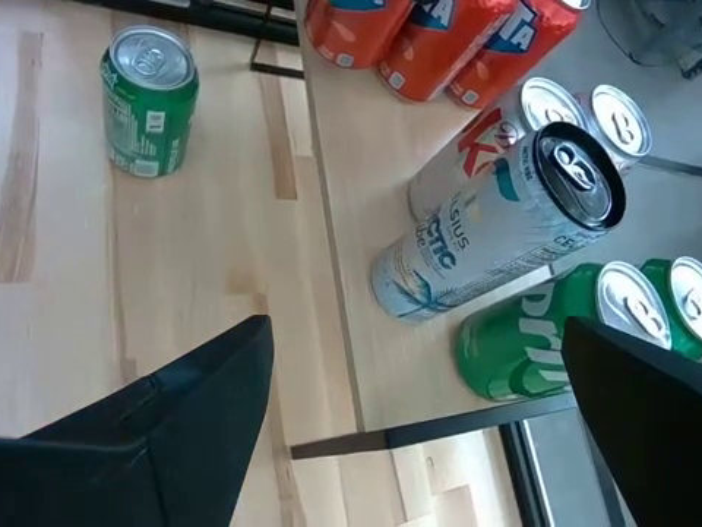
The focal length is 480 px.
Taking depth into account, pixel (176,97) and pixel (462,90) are twenty-three centimetres apart.
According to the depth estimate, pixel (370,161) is thirty-six centimetres from the camera.
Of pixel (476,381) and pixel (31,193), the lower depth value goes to pixel (476,381).
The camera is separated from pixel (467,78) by thirty-nine centimetres.
